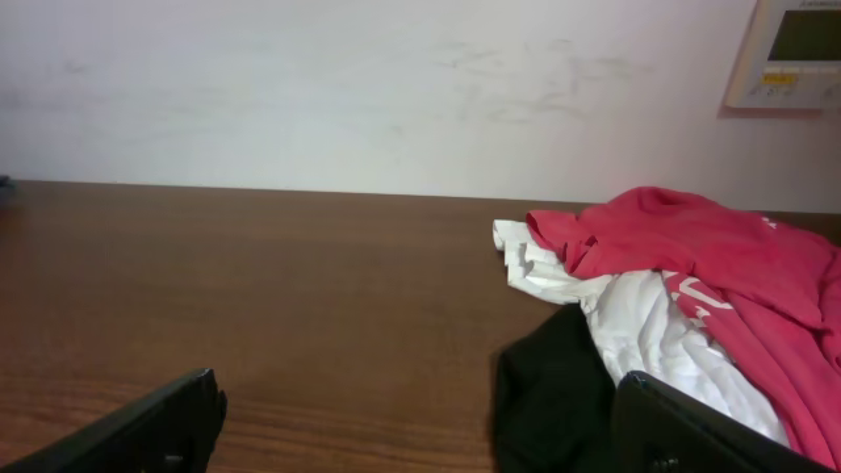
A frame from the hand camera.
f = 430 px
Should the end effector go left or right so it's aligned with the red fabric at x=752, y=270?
right
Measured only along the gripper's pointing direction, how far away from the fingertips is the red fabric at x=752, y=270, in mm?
257 millimeters
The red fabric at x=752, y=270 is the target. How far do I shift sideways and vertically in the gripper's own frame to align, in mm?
294 millimeters right, then 111 millimeters down
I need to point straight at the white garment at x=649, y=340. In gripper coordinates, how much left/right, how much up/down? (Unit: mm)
177 millimeters right, then 137 millimeters down
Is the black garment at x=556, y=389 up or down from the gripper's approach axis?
down
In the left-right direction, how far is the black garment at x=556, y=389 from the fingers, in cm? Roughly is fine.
9 centimeters right
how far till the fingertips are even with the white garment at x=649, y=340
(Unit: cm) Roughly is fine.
19 centimeters
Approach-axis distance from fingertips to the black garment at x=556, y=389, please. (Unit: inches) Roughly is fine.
6 inches
